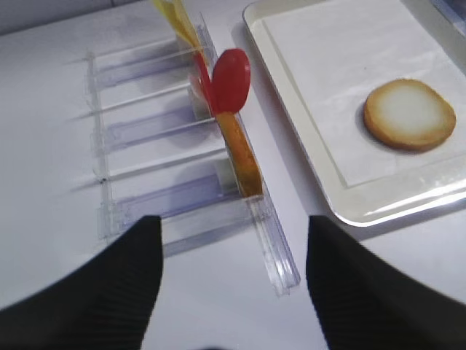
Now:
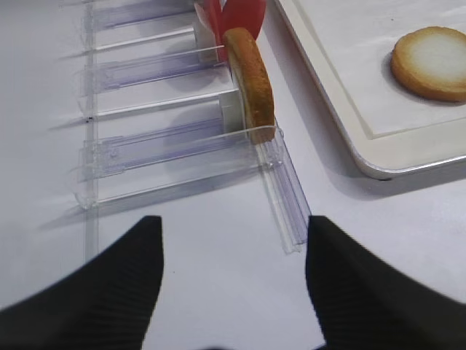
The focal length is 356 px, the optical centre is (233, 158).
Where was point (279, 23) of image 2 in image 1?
[264, 76]
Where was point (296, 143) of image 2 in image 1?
[283, 195]
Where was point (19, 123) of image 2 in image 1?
[41, 187]
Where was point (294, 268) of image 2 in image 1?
[285, 312]
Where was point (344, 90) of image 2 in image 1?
[322, 141]
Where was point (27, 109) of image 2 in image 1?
[47, 172]
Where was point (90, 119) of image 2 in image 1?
[104, 180]
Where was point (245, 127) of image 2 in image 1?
[238, 187]
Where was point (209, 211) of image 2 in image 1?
[212, 263]
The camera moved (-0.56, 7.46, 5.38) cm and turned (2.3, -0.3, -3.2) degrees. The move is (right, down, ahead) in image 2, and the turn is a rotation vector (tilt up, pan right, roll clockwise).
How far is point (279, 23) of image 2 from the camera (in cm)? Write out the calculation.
Same point in image 1: (264, 76)
Lens distortion: small
With the camera's turn undone = (264, 76) rotated by (-2.3, 0.3, 3.2) degrees = (270, 93)
Parallax in y = 93 − 23 = 70 px
Pixels from centre = 93 − 158 = -65 px
Depth = (focal length × move down − pixels from centre × move ahead) ÷ parallax = (356 × 7.46 − (-65) × 5.38) ÷ 70 = (2655.76 − (-349.7)) ÷ 70 = 3005.46 ÷ 70 = 42.9 cm
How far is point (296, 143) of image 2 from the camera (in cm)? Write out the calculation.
Same point in image 1: (283, 195)
Lens distortion: small
With the camera's turn undone = (283, 195) rotated by (-2.3, 0.3, 3.2) degrees = (283, 212)
Parallax in y = 212 − 143 = 69 px
Pixels from centre = 212 − 158 = 54 px
Depth = (focal length × move down − pixels from centre × move ahead) ÷ parallax = (356 × 7.46 − 54 × 5.38) ÷ 69 = (2655.76 − 290.52) ÷ 69 = 2365.24 ÷ 69 = 34.3 cm
